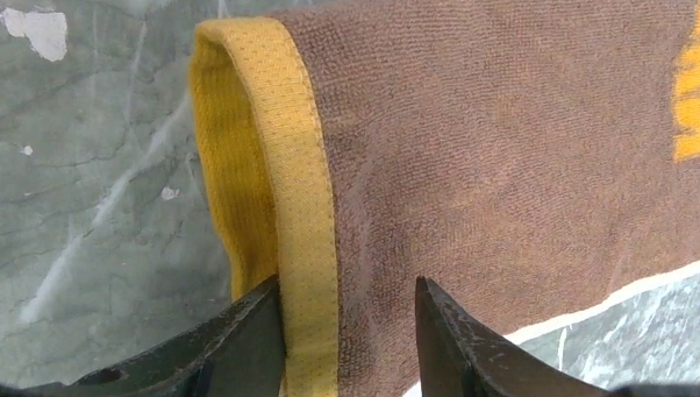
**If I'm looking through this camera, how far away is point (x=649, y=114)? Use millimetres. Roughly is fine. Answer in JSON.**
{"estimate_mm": 206}

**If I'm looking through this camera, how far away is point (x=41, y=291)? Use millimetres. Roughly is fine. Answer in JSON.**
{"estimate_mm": 126}

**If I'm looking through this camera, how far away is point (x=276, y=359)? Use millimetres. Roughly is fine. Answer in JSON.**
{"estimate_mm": 132}

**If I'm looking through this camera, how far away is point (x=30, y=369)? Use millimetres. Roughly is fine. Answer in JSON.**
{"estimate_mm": 127}

